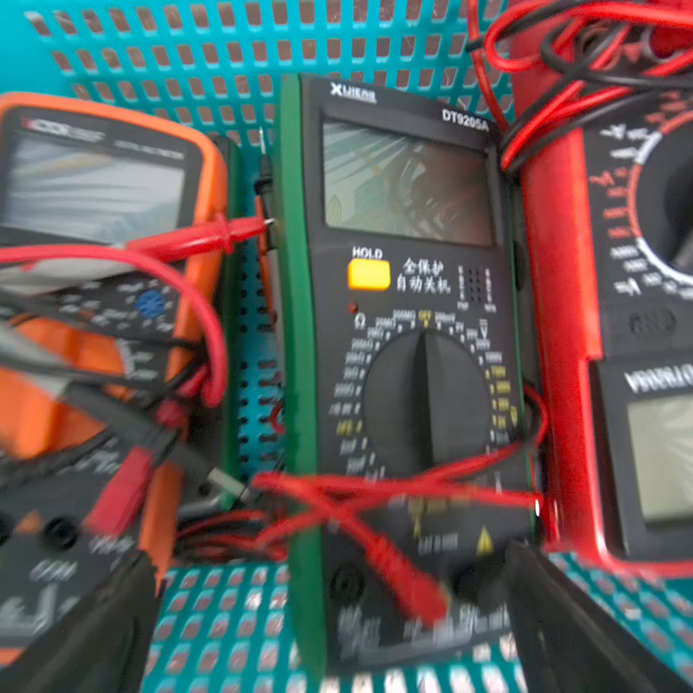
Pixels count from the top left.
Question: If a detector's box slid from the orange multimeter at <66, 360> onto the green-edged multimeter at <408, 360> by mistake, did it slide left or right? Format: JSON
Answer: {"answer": "right"}

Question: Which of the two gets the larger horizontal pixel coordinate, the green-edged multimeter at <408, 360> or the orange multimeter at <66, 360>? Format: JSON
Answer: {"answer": "the green-edged multimeter"}

